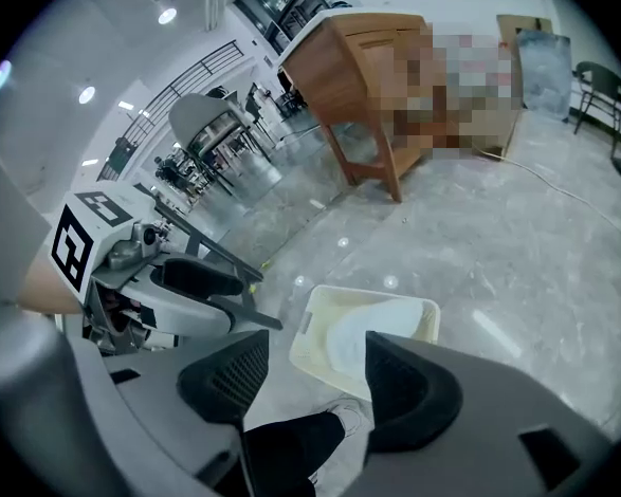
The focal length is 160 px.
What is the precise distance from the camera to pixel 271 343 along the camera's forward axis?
640 mm

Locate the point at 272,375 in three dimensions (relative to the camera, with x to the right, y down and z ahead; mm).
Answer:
(-161, 532, 547)

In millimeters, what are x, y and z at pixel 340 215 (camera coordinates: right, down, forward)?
(164, -186, 868)

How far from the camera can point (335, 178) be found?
91.1 cm

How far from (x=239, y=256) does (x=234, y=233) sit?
150 millimetres

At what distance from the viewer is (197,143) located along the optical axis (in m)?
0.991

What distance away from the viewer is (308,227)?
37.41 inches

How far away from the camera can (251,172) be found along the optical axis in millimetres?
1389

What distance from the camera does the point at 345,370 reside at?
15.44 inches

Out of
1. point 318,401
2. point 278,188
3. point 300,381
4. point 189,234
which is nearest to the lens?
point 318,401

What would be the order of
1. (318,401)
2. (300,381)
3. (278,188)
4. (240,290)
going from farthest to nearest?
(278,188)
(300,381)
(318,401)
(240,290)

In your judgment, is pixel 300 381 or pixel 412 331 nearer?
pixel 412 331

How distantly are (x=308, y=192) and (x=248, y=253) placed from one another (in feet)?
1.617

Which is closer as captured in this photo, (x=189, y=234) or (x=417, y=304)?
(x=417, y=304)

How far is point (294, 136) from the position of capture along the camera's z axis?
135.4 cm

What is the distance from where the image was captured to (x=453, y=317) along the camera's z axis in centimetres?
36.0

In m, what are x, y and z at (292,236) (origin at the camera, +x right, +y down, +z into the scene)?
(-0.111, -0.076, 0.981)

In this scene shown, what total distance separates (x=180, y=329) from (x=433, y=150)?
4.249 feet

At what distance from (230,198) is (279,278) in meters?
0.897

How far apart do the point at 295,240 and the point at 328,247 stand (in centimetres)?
24.6

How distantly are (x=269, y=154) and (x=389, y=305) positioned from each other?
1.648 m

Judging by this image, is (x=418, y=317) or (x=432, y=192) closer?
(x=418, y=317)

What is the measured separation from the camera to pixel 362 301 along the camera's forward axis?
1.522ft
